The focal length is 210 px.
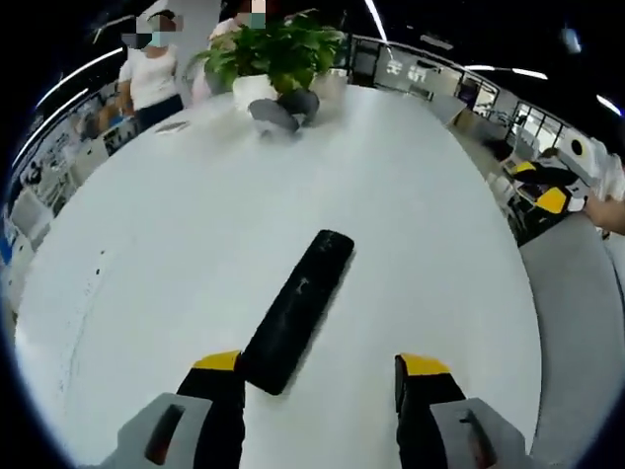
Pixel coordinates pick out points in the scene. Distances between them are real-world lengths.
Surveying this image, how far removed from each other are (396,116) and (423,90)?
17.915 feet

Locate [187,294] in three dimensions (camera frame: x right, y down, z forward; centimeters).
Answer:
(-11.8, 5.3, 16.4)

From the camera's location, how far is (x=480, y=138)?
9.807 ft

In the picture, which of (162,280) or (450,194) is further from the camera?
(450,194)

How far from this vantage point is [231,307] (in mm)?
160

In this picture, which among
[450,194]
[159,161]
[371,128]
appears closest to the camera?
[450,194]

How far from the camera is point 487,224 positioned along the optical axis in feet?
0.813

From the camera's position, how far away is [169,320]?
0.145 m

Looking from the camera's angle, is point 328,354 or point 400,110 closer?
point 328,354

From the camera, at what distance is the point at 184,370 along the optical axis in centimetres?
11.8

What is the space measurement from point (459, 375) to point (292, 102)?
552mm

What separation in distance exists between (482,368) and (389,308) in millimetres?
121

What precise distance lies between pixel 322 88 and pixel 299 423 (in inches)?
23.33

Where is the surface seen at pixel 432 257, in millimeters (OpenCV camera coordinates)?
(132, 23, 201)

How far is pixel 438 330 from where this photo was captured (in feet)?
0.481

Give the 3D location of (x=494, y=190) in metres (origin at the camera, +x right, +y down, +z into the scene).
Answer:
(2.396, -0.666, 1.949)

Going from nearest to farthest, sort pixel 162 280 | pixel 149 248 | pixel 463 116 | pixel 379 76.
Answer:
pixel 162 280
pixel 149 248
pixel 463 116
pixel 379 76

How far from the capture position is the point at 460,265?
194 mm

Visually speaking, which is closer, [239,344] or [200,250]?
[239,344]

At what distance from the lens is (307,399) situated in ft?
0.375

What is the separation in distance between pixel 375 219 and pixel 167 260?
0.789 feet

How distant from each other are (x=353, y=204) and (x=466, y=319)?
0.601 feet

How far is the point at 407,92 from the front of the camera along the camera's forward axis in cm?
431.6
